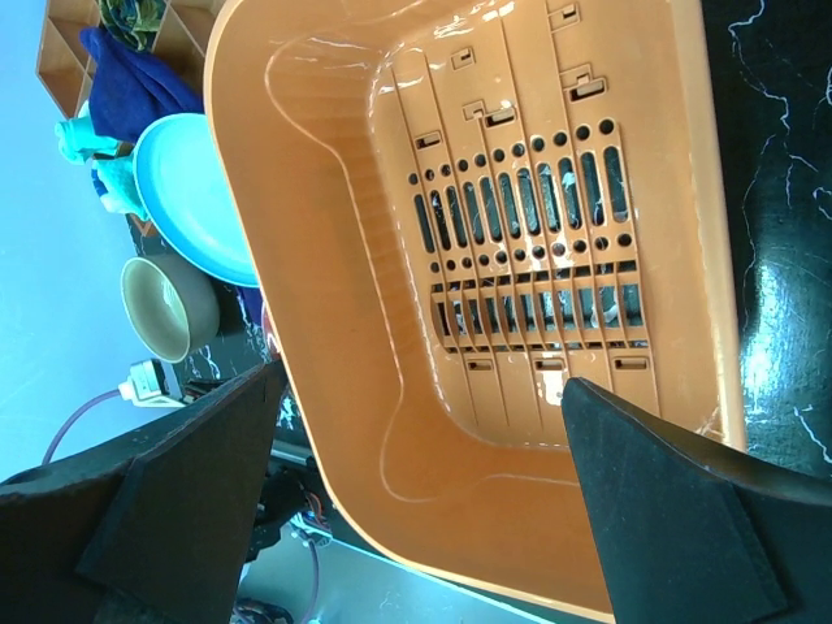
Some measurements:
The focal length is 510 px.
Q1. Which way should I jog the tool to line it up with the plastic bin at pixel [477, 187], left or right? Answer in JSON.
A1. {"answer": "right"}

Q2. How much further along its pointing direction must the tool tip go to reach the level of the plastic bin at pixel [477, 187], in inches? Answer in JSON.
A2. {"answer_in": 9.7}

